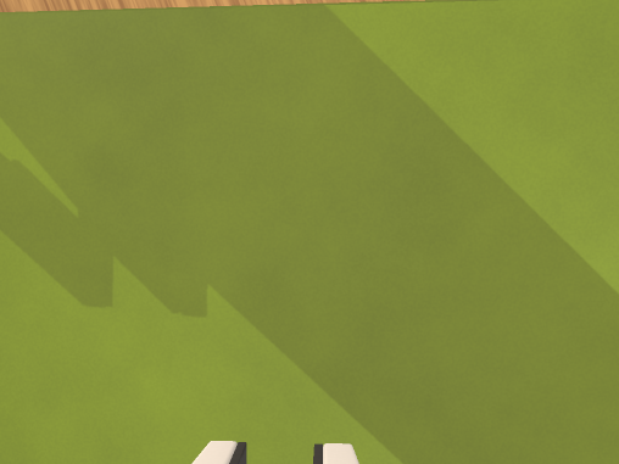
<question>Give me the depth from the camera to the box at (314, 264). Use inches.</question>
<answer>Close to 6.8 inches.</answer>
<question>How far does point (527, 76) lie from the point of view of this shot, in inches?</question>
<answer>Approximately 6.6 inches.</answer>
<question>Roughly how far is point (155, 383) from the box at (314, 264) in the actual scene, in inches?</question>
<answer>It's about 2.2 inches.</answer>
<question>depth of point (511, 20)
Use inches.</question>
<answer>The camera is 6.6 inches from point (511, 20).</answer>
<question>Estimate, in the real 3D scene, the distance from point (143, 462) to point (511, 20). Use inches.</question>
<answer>That's roughly 6.1 inches.</answer>
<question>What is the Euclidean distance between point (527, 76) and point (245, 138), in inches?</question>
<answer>Roughly 3.0 inches.</answer>
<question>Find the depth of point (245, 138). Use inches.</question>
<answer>That's 6.9 inches.</answer>
